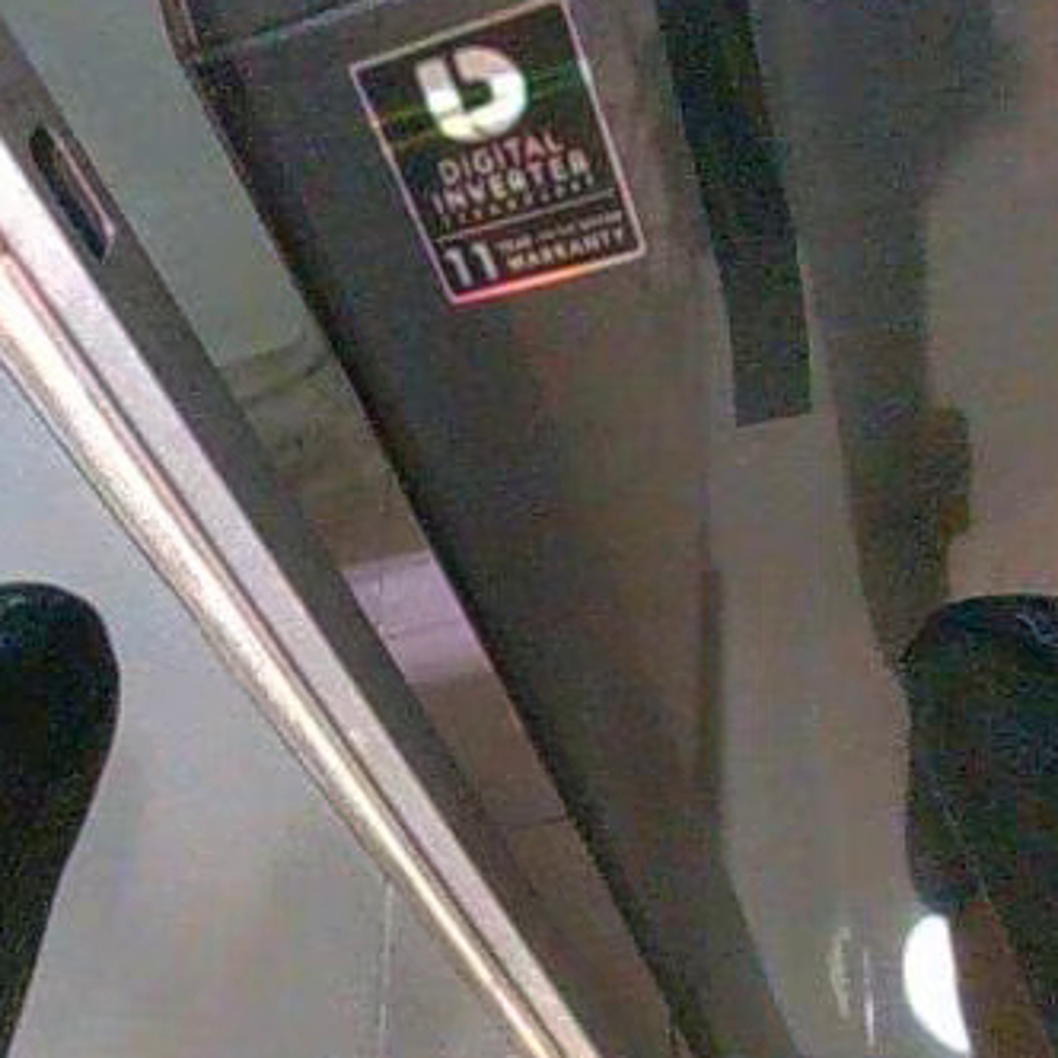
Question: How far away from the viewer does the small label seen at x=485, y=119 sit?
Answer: 11.0 in

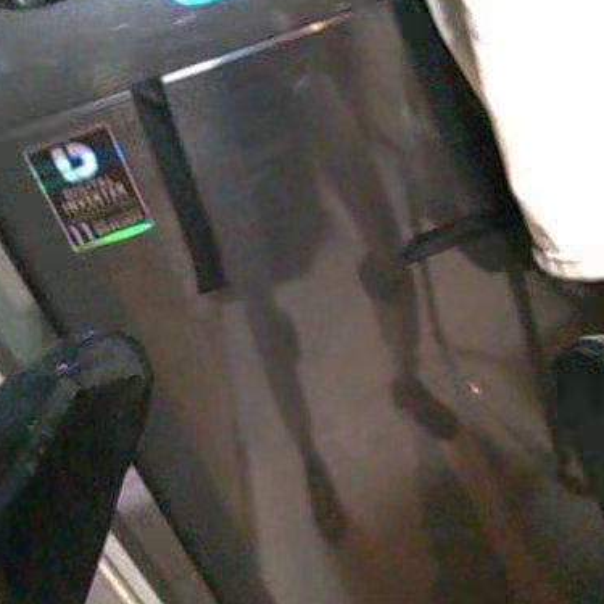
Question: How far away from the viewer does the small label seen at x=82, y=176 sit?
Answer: 13.6 in

